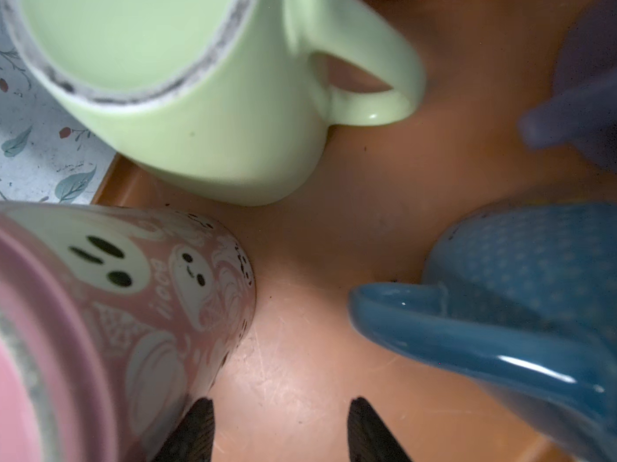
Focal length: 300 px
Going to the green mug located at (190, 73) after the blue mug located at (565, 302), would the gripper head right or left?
left

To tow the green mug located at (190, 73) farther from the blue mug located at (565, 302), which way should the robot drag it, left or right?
left

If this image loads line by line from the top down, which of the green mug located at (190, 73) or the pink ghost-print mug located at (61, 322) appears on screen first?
the green mug

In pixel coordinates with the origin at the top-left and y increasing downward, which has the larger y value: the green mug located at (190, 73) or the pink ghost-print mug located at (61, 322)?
the pink ghost-print mug

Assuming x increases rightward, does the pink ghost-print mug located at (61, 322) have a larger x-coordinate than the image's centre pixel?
no

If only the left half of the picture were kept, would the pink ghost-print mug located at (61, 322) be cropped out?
no

